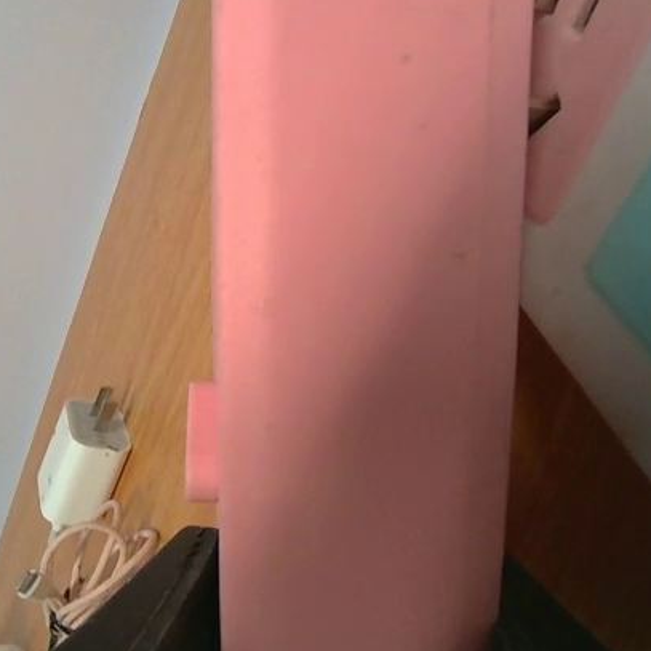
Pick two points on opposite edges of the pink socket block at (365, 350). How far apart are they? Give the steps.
Real size: about 3.0 cm
Edge pixels: (216, 350), (514, 350)
Size in pixels = 514 - 216 = 298 px
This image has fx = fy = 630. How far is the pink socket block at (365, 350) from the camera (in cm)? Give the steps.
Depth = focal length * real size / size in pixels = 630 * 3.0 / 298 = 6.3 cm
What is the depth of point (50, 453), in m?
0.290
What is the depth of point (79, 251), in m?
0.455
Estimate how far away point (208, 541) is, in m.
0.087
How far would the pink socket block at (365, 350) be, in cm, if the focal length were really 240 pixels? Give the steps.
Depth = focal length * real size / size in pixels = 240 * 3.0 / 298 = 2.4 cm
